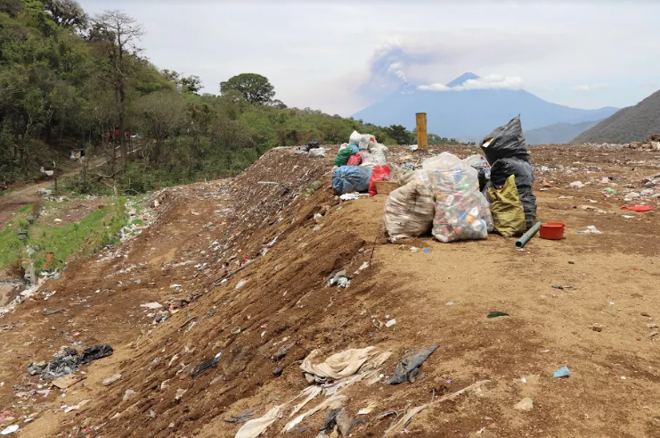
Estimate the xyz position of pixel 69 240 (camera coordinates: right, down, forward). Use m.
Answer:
(-5.94, 0.49, 9.73)

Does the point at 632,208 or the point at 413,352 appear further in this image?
the point at 632,208

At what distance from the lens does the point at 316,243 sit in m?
4.89

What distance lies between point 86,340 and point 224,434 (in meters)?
4.17

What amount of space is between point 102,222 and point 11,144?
1067 cm

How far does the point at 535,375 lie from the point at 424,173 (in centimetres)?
255

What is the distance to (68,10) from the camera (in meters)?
31.7

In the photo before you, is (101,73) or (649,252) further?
(101,73)

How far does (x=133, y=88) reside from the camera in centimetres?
2242

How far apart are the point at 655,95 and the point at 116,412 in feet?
88.2

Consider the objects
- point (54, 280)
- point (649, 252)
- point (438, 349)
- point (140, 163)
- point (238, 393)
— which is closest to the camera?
point (438, 349)

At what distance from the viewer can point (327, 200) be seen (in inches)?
254

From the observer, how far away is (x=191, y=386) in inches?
134

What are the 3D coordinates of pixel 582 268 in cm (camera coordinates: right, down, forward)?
(198, 38, 333)

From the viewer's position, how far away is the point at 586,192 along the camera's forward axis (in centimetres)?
655

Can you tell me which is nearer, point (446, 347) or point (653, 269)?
point (446, 347)

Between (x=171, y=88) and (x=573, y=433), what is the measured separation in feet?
96.5

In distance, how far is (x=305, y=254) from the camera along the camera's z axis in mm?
4711

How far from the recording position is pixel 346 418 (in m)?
2.07

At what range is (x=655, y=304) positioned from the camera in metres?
2.68

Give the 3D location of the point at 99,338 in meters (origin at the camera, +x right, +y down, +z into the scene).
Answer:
(-3.12, 1.62, 5.77)

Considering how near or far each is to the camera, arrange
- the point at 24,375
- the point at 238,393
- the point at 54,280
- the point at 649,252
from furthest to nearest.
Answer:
the point at 54,280, the point at 24,375, the point at 649,252, the point at 238,393

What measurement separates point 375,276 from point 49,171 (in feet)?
63.4
